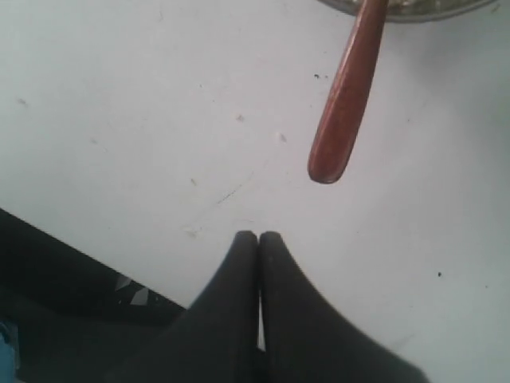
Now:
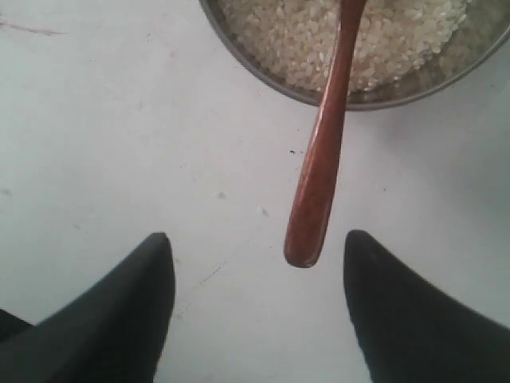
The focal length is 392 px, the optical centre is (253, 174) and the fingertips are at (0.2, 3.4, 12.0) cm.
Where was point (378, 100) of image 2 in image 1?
[418, 13]
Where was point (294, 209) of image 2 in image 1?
[322, 123]
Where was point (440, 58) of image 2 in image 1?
out of view
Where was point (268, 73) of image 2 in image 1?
out of view
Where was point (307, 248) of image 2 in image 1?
[331, 164]
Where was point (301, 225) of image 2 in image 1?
[328, 140]
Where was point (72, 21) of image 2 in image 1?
out of view
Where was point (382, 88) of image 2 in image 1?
[422, 3]
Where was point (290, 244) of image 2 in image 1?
[315, 158]
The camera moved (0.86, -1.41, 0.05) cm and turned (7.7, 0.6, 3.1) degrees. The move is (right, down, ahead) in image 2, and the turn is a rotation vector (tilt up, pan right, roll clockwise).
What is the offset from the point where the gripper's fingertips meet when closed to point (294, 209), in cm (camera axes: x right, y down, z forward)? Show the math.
Same point in image 1: (322, 123)
Lens distortion: small
Corrected for the turn = (322, 123) rotated by (-7.7, -0.6, -3.1) degrees = (316, 172)
Shift in y = 172 − 209 = -37 px
Pixels from centre = 172 − 174 = -2 px
Depth = (focal length × move down − pixels from centre × move ahead) ÷ shift = (392 × (-1.41) − (-2) × 0.05) ÷ (-37) = (-552.72 − (-0.1)) ÷ (-37) = -552.62 ÷ (-37) = 14.9 cm
Right of the camera = (x − centre x) × depth ÷ focal length = (294 − 253) × 14.9 ÷ 392 = 1.6 cm
Down from the camera = (y − centre y) × depth ÷ focal length = (209 − 174) × 14.9 ÷ 392 = 1.3 cm
From the fingertips = (right, down, depth) − fingertips = (1.6, 1.3, 14.9) − (0.2, 3.4, 12.0) = (1.4, -2.1, 2.9) cm
Between the fingers? no
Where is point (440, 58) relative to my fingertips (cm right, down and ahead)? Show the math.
Same point in image 1: out of view, so can't triangulate
Depth by eye ≈ 17.3 cm
Right of the camera ≈ 8.1 cm
Down from the camera ≈ -5.1 cm
From the fingertips = (right, down, depth) − fingertips = (8.1, -5.1, 17.3) − (0.2, 3.4, 12.0) = (7.9, -8.5, 5.3) cm
Between the fingers? no
